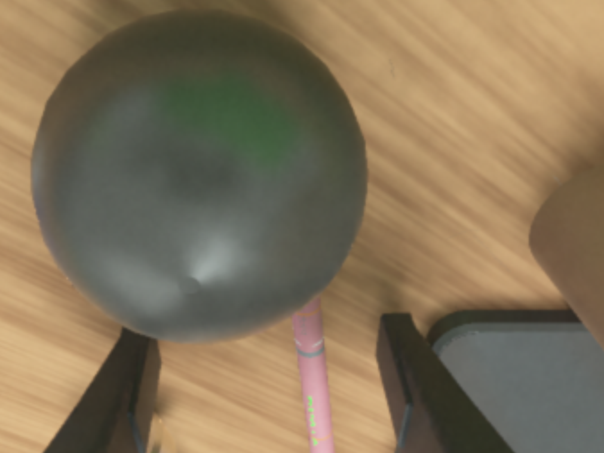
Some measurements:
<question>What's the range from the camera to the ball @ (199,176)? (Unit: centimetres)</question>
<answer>Close to 5.8 centimetres.</answer>
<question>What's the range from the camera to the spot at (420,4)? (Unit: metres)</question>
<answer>It's roughly 0.098 metres from the lens.</answer>
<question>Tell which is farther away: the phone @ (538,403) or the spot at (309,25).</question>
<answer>That's the phone @ (538,403).</answer>
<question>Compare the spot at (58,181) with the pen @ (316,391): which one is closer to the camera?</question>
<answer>Pretty sure it's the spot at (58,181).</answer>
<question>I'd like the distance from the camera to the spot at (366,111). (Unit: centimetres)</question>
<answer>It's roughly 10.9 centimetres from the lens.</answer>
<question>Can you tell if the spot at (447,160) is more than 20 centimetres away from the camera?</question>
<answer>No.</answer>
